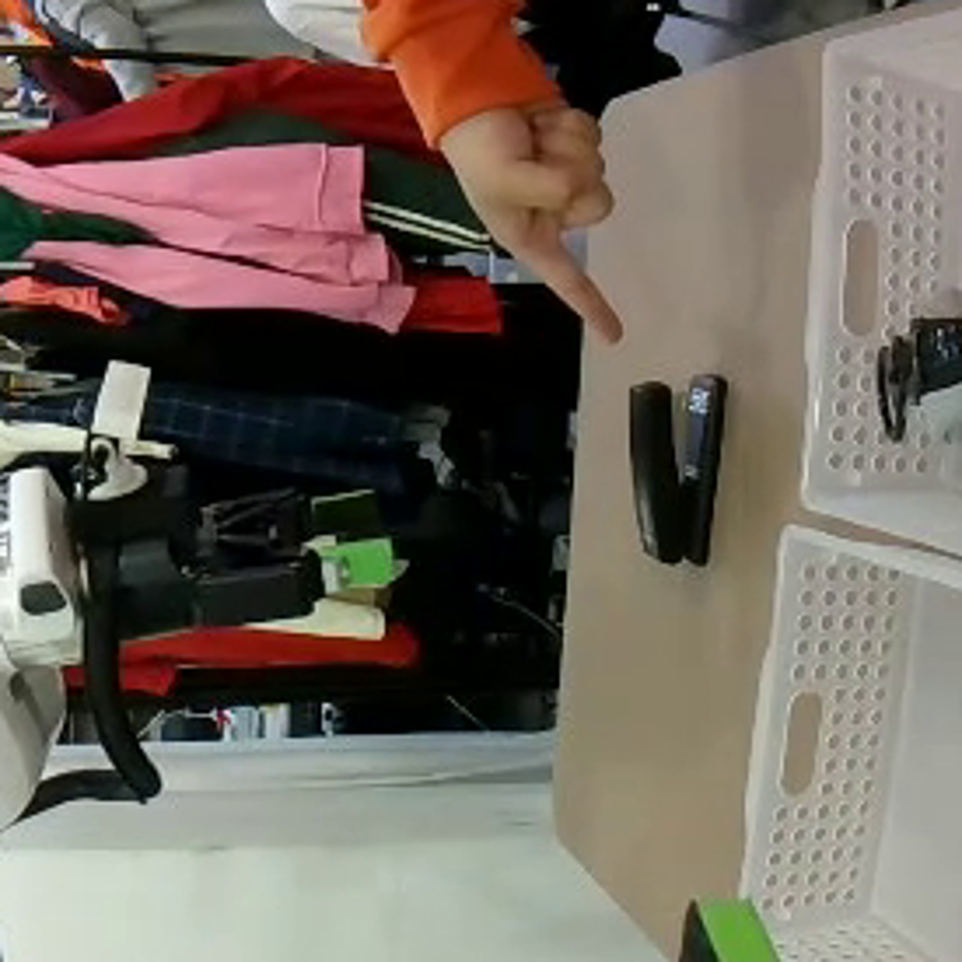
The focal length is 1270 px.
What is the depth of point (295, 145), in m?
1.728
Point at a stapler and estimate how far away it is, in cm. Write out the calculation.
Location: (680, 474)
Edge pixels: (631, 465), (718, 472)
Apparent span = √((718 - 631)² + (472 - 465)²) = 87 px
True span ≈ 5.5 cm
Depth = focal length × true span / apparent span = 1270 × 5.5 / 87 = 80.3 cm
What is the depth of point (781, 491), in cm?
69.0
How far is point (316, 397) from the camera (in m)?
1.934
